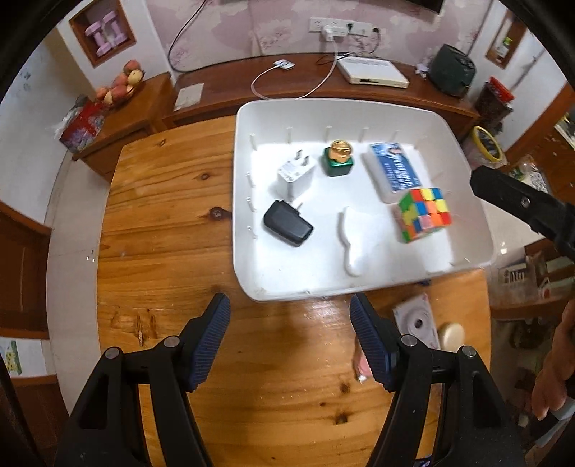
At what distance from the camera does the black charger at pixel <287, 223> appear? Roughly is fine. Approximately 26 cm.
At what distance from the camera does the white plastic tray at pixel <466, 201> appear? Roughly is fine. Approximately 23 cm.
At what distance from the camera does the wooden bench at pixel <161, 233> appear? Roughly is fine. Approximately 28 cm.
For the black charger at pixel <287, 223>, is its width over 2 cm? yes
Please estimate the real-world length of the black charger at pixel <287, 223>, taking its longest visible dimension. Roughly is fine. 6 cm, roughly.
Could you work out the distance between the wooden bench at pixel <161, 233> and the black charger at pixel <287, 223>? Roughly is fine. I'd say 18 cm.
